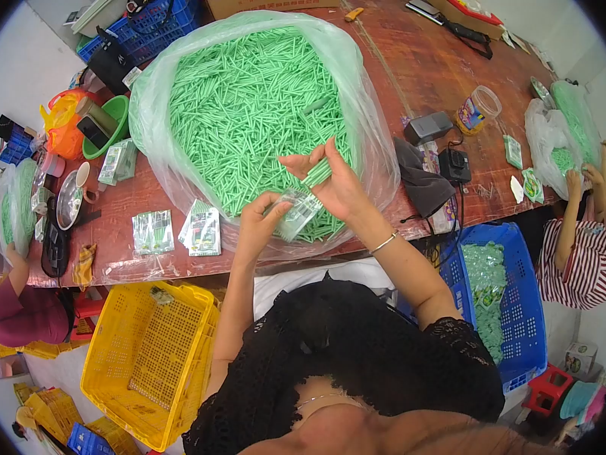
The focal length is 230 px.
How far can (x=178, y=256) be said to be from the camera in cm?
49.1

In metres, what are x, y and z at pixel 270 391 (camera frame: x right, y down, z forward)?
(-0.035, 0.183, 0.211)

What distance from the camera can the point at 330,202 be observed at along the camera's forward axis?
1.204 feet

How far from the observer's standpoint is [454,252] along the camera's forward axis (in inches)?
23.90

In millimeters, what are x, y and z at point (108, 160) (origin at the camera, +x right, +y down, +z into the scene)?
(-540, -189, 457)

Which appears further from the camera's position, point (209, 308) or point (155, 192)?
point (209, 308)

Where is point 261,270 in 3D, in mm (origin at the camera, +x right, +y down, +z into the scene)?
(-117, 120, 642)

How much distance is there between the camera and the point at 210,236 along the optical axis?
47.7cm

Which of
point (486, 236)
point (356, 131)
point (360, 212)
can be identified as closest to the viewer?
point (360, 212)

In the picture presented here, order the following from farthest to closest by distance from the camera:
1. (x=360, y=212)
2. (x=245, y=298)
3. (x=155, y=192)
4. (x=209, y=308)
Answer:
1. (x=209, y=308)
2. (x=155, y=192)
3. (x=245, y=298)
4. (x=360, y=212)

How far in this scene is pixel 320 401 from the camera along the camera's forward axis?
18.9 cm

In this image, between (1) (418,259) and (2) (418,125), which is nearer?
(1) (418,259)

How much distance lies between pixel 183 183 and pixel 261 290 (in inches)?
12.92

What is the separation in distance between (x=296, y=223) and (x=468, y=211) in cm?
44.4

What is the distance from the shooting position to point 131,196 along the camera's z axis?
0.52 m

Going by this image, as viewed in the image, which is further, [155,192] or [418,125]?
[155,192]

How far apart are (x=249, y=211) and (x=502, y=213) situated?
0.67 metres

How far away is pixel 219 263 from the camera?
1.595ft

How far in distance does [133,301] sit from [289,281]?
679mm

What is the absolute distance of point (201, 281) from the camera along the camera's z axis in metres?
0.80

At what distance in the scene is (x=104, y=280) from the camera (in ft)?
1.61

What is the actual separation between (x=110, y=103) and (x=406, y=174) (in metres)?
0.96

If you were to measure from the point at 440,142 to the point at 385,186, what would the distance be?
0.27m
